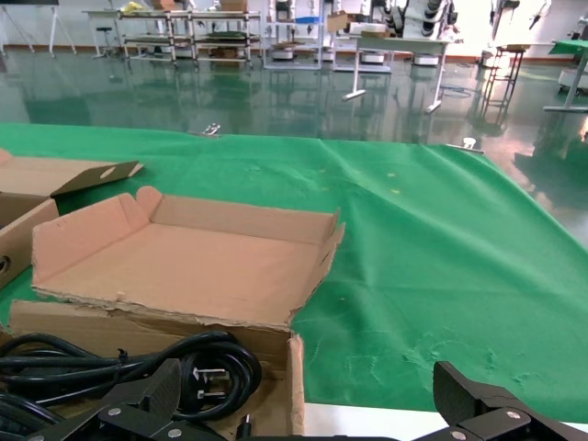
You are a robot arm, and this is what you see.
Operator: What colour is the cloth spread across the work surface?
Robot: Green
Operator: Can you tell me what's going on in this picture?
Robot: Open cardboard boxes, one holding coiled black cables, sit on a cloth-covered surface in front of a gripper, with a large workshop-like room of tables and equipment behind.
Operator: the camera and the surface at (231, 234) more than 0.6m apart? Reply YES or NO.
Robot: NO.
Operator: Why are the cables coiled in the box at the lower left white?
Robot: They aren't white; they're black.
